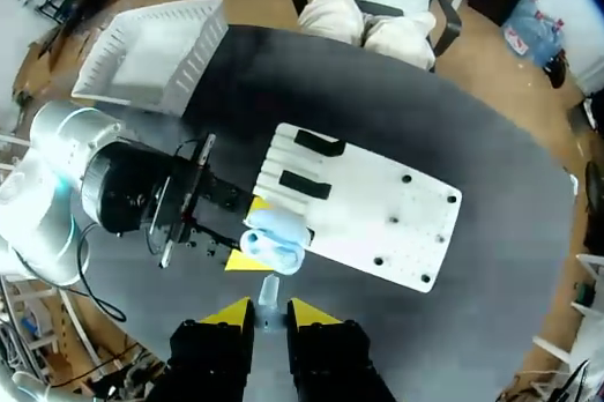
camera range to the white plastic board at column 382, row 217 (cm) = 31.4
